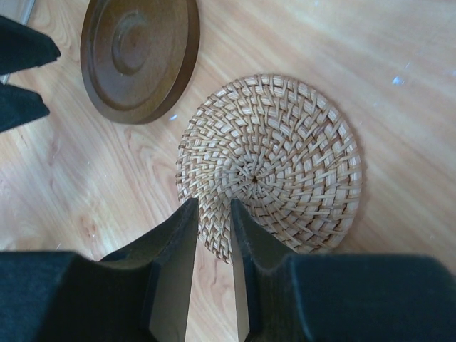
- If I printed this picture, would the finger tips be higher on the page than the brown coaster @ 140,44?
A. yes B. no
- B
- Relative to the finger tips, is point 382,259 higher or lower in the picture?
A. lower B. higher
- A
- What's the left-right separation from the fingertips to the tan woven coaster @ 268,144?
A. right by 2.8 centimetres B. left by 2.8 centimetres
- A
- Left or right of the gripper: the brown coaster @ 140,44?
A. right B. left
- B
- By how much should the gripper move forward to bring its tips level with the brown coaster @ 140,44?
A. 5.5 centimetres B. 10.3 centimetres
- B
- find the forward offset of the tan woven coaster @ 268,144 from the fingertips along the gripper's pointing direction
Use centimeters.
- 2.0 centimetres
